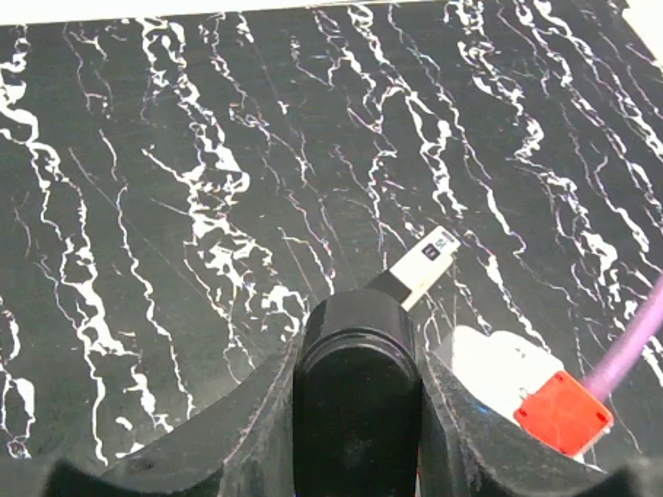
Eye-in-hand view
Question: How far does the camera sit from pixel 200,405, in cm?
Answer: 39

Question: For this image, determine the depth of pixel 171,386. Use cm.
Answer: 39

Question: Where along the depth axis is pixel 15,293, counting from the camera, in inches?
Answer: 16

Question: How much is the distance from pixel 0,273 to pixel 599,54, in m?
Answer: 0.68

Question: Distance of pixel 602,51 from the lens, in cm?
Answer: 71

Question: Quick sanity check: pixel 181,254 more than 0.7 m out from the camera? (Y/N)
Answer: N

